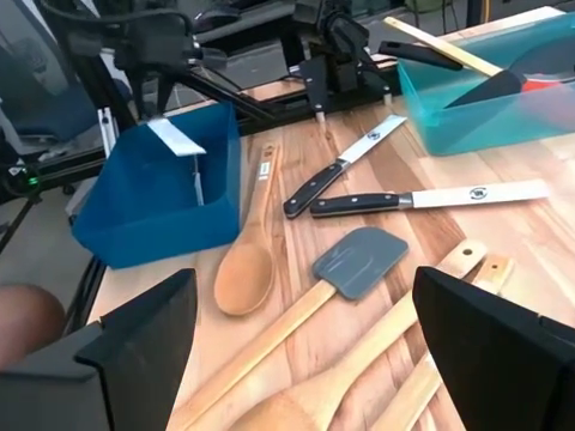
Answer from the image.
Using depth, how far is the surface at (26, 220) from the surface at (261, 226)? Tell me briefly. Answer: The Euclidean distance from the surface at (26, 220) to the surface at (261, 226) measures 2653 millimeters.
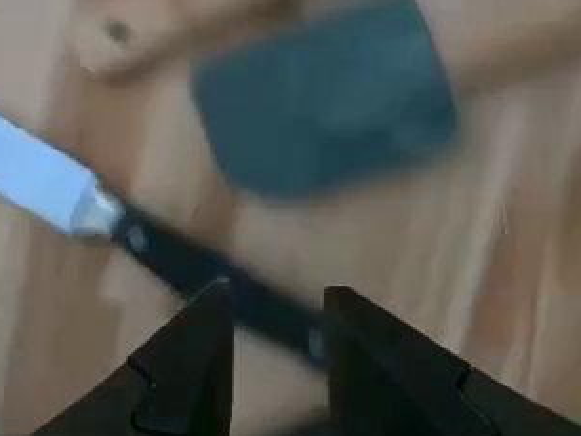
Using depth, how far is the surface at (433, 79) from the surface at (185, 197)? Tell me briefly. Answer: The Euclidean distance from the surface at (433, 79) to the surface at (185, 197) measures 98 millimeters.
